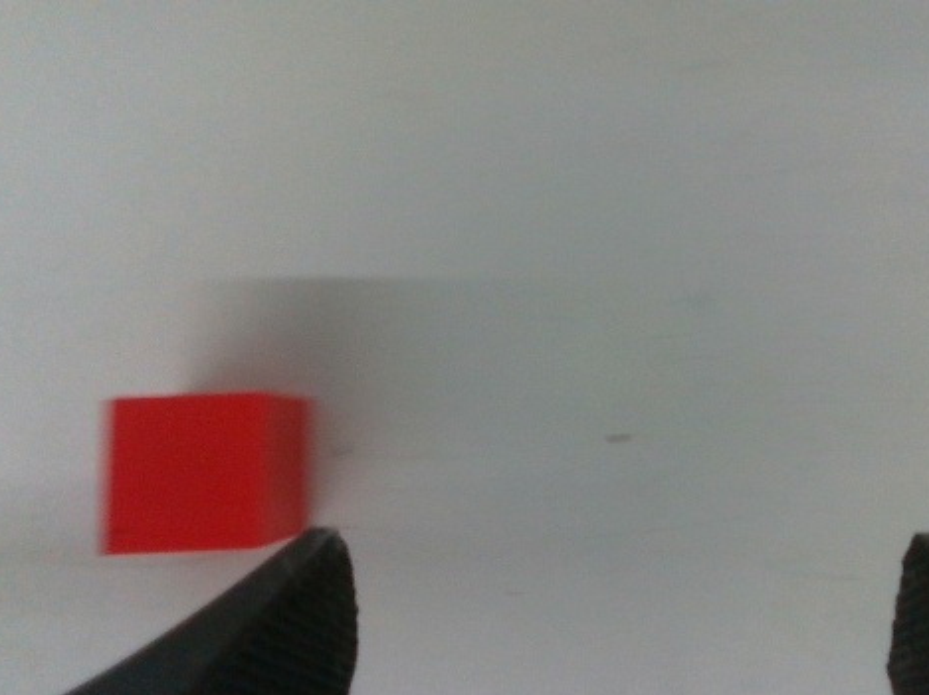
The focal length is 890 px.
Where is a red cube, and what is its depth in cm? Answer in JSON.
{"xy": [206, 448], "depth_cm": 27.8}
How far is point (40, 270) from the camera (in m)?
0.346
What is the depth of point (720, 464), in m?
0.345
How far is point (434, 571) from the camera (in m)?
0.341
